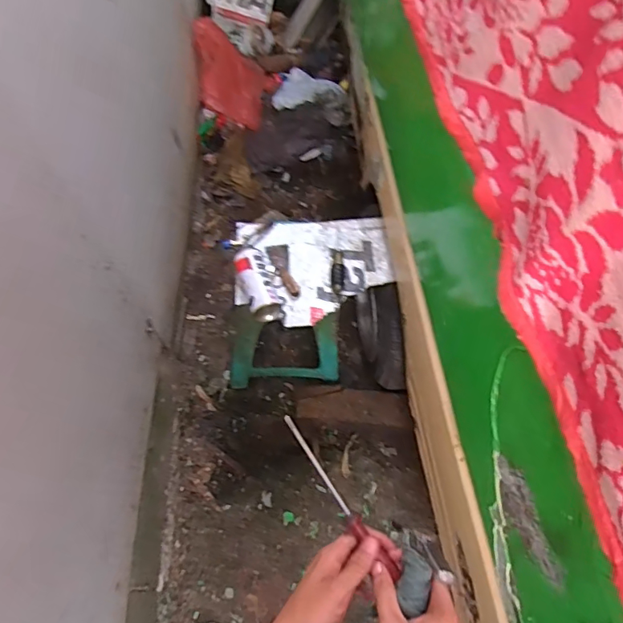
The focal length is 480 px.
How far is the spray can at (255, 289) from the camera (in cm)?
106.0
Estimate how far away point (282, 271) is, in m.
1.117
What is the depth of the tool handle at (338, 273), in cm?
111.7
